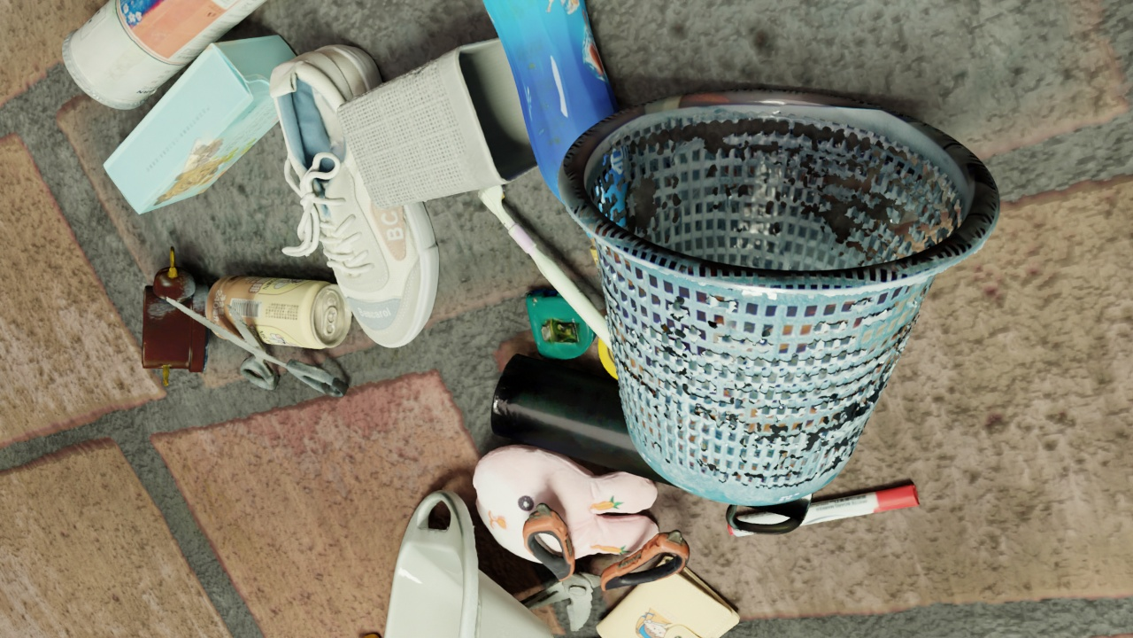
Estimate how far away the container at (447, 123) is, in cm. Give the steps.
Opposite edges: (348, 150), (520, 100)
True size ≈ 12.5 cm
Size in the image = √((520 - 348)² + (150 - 100)²) = 179 px
Focal length ≈ 810 px
Depth = focal length · true size / size in the image = 810 · 12.5 / 179 = 56.6 cm
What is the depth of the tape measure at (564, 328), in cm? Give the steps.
Opposite edges: (526, 295), (580, 356)
True size ≈ 6.3 cm
Size in the image = √((580 - 526)² + (356 - 295)²) = 81 px
Depth = focal length · true size / size in the image = 810 · 6.3 / 81 = 63.0 cm
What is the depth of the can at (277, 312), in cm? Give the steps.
Opposite edges: (206, 304), (352, 318)
True size ≈ 12.8 cm
Size in the image = √((352 - 206)² + (318 - 304)²) = 147 px
Depth = focal length · true size / size in the image = 810 · 12.8 / 147 = 70.5 cm
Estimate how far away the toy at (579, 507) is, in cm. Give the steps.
Opposite edges: (472, 481), (659, 531)
True size ≈ 16.4 cm
Size in the image = √((659 - 472)² + (531 - 481)²) = 194 px
Depth = focal length · true size / size in the image = 810 · 16.4 / 194 = 68.5 cm
